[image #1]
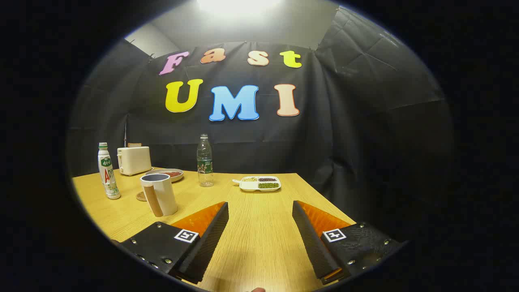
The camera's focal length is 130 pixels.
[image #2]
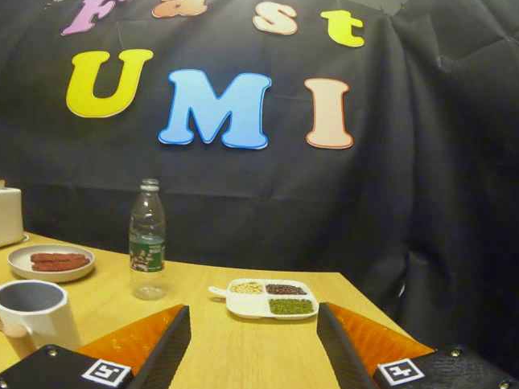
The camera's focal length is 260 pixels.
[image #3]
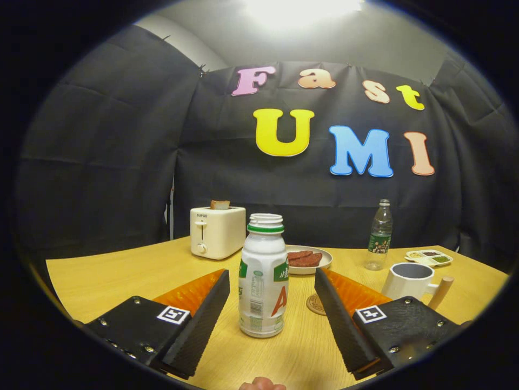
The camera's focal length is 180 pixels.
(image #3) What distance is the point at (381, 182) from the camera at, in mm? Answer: Depth: 729 millimetres.
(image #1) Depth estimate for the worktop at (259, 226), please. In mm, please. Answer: About 225 millimetres from the camera.
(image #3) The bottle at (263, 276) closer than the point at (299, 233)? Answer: Yep.
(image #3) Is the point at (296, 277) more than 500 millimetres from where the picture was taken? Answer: Nope.
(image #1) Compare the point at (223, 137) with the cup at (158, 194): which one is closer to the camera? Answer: The cup at (158, 194), it seems.
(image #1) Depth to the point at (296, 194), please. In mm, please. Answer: Roughly 395 millimetres.
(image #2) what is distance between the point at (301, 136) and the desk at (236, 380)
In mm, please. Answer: I'd say 791 millimetres.
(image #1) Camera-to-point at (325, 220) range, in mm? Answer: It's roughly 95 millimetres from the lens.
